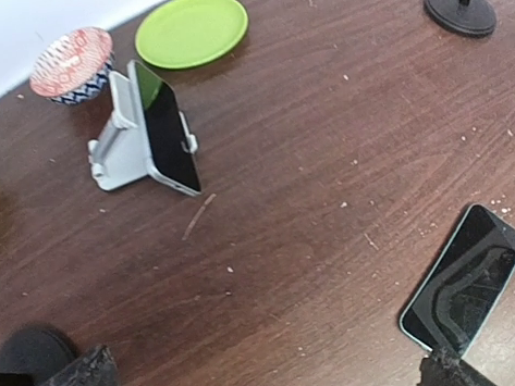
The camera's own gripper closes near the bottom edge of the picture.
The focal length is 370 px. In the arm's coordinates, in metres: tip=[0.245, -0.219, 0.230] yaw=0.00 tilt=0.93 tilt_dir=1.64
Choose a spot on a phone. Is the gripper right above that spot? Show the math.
Phone: at (152, 134)
Spot straight below the gripper: (292, 368)
Gap right in the picture ≈ -0.115 m
Gap up in the picture ≈ 0.185 m
Picture right, in the arm's axes = (cos(yaw), sin(yaw)) = (cos(0.00), sin(0.00)) = (1.000, 0.000)
Picture up, in the arm's axes = (-sin(yaw), cos(yaw)) = (0.000, 1.000)
Move = gap right × picture right + gap up × picture up = -0.115 × (1.000, 0.000) + 0.185 × (0.000, 1.000) = (-0.115, 0.185) m
New position = tip + move = (0.245, -0.219) + (-0.115, 0.185) = (0.130, -0.034) m
Distance to move = √((-0.115)² + 0.185²) = 0.218 m
Lined up (within 0.02 m)? 0.218 ≥ 0.02, so no
